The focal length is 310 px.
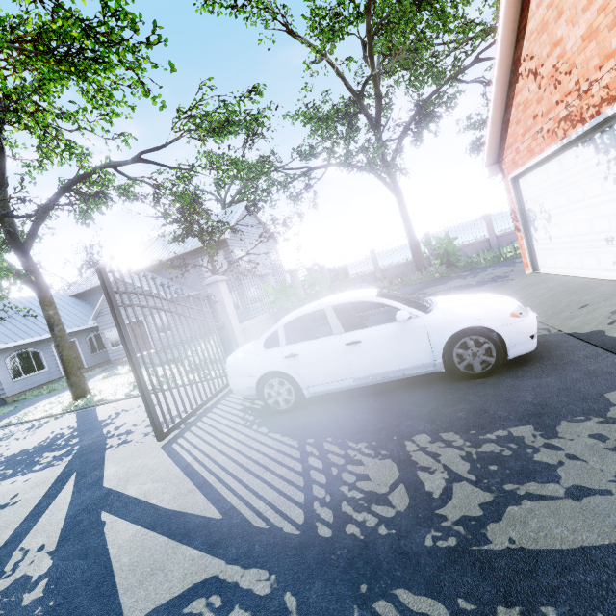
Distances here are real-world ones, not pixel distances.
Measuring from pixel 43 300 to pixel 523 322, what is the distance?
14290 millimetres

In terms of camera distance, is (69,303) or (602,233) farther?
(69,303)

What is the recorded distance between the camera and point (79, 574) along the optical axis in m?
2.63

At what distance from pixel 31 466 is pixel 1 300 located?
19903 millimetres

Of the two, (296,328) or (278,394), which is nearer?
(278,394)

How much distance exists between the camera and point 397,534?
2.10 meters

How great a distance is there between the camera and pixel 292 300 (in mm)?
9719

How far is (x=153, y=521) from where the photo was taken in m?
3.05

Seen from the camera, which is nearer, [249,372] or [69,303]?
[249,372]

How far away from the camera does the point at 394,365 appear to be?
4.17 m

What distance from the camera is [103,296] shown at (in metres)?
20.5

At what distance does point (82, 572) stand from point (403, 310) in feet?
13.8

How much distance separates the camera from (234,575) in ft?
7.11

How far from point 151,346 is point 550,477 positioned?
22.2m

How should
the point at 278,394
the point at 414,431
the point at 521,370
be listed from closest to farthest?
1. the point at 414,431
2. the point at 521,370
3. the point at 278,394

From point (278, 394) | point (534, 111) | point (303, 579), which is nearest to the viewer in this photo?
point (303, 579)

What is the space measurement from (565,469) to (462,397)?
4.56ft

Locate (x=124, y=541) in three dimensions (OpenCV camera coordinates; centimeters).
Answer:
(-171, 218, 288)

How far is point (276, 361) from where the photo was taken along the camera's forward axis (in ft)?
15.0

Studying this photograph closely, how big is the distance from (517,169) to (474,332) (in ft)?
19.2

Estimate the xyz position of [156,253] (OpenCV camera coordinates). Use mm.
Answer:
(-11659, -4182, 23688)

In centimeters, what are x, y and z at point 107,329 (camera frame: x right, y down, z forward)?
(-1384, 149, 2123)

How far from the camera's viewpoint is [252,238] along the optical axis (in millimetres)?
25578
